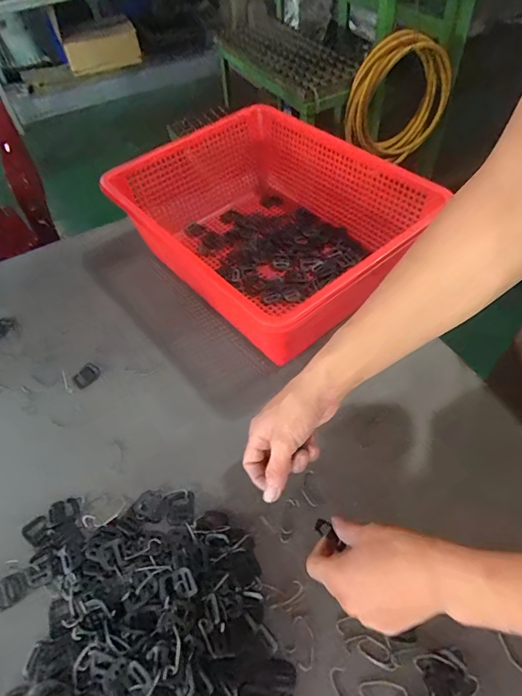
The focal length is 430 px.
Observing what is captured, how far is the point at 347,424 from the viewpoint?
479 mm

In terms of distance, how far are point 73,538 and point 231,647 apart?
7.29 inches

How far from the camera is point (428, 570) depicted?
0.964 ft

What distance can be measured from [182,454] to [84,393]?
0.515 feet

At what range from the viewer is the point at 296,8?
6.052 feet

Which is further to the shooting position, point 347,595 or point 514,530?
point 514,530

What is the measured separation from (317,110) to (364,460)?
1129 millimetres

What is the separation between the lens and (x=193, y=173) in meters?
0.672

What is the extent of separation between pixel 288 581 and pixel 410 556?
0.134 metres

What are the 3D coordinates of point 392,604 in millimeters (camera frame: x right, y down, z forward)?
(96, 187, 311)

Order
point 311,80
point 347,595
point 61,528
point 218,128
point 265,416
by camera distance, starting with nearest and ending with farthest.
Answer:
point 347,595 < point 265,416 < point 61,528 < point 218,128 < point 311,80

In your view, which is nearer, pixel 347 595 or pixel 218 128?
pixel 347 595

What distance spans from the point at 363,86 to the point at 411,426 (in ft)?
3.683

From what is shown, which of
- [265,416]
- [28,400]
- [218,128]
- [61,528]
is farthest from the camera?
[218,128]

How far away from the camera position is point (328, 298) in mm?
435

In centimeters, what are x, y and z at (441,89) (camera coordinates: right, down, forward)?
(56.0, -80.4, 132.3)

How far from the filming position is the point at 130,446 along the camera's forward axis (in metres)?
0.482

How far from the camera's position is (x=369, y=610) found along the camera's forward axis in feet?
1.048

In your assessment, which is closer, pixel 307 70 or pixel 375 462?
pixel 375 462

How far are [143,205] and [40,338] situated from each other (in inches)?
9.67

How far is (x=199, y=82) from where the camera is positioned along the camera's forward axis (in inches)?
95.51

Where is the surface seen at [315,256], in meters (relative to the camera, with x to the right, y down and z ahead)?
(0.082, -0.139, 0.642)

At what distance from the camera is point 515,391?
2.018ft
